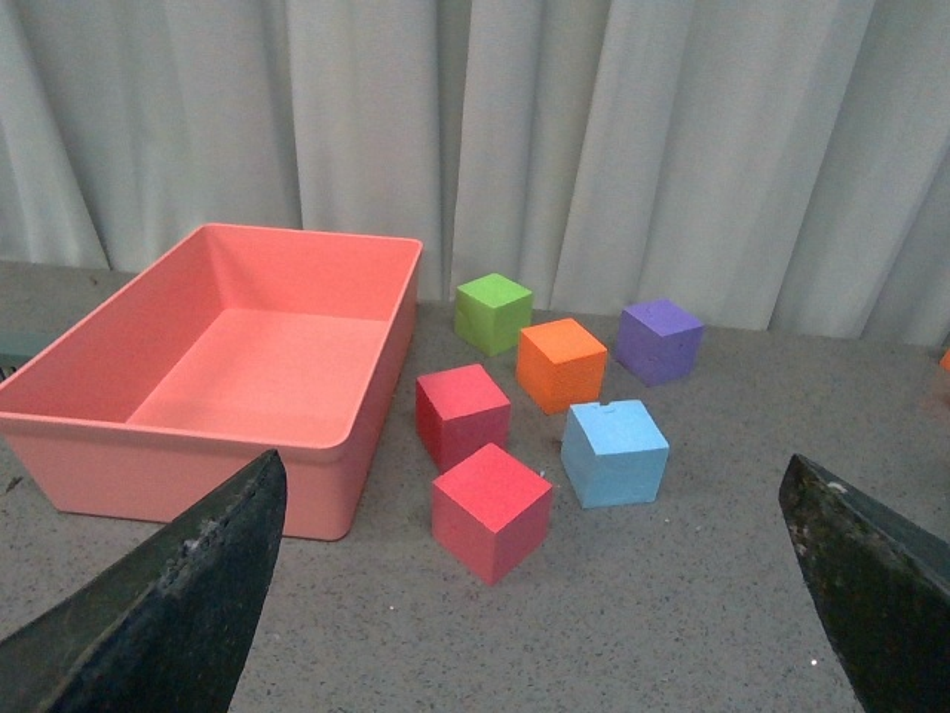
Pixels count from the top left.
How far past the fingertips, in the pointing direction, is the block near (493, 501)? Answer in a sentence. Ignoring sideways offset, the block near (493, 501) is ahead of the fingertips along the gripper's axis by 214 mm.
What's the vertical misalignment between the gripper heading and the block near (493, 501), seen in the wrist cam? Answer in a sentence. In end-effector coordinates, the vertical delta from the gripper's pointing axis to the block near (493, 501) is 205 mm down.
